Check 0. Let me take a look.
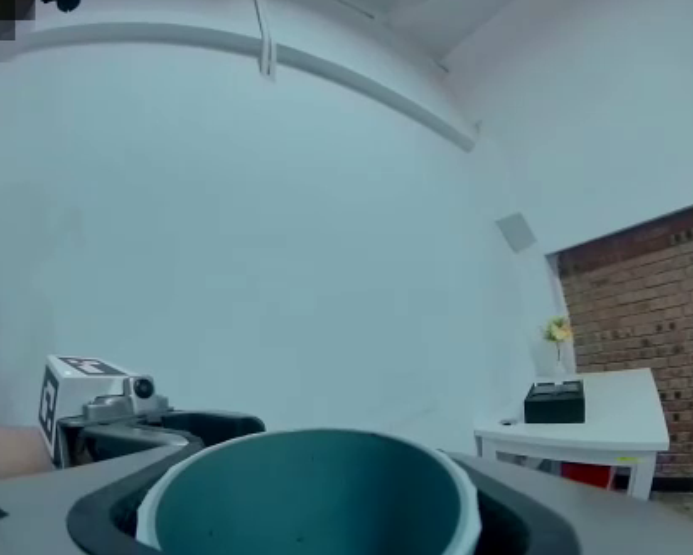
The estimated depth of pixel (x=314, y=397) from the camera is 48.8 cm.
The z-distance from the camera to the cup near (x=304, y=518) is 7.3 cm.
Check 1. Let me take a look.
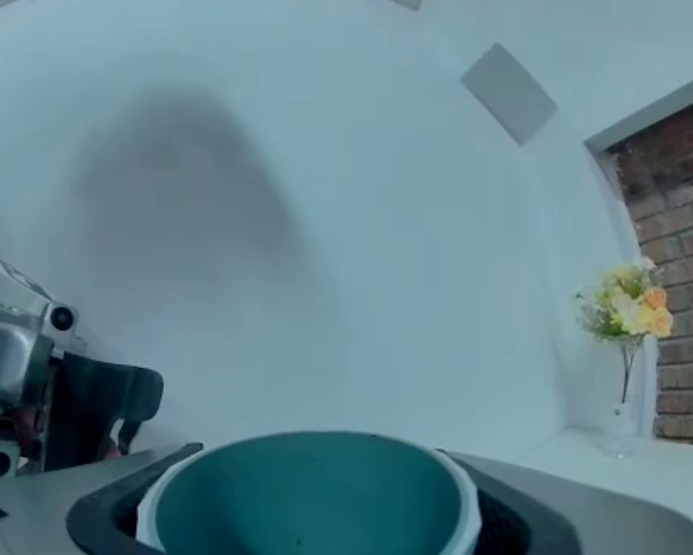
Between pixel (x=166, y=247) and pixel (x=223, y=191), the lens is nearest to pixel (x=166, y=247).
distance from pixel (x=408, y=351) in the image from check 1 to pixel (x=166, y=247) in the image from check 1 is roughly 30.2 cm
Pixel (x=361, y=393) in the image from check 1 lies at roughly 26.5 cm from the camera.
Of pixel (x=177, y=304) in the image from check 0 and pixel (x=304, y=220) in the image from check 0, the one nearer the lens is pixel (x=177, y=304) in the image from check 0.
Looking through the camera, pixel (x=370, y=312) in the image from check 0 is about 63.8 cm away.
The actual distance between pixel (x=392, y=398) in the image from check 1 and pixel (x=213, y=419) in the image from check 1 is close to 19.9 cm.
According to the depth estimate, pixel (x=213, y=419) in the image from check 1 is 20.0 cm from the camera.
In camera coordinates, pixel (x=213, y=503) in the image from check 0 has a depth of 5.8 cm.
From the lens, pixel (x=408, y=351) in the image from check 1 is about 30.2 cm away.
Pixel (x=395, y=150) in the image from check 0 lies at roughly 94.9 cm from the camera.
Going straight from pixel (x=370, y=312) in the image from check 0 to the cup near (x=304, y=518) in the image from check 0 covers 57.0 cm.
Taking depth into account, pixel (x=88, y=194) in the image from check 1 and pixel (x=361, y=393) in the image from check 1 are 39.3 cm apart.
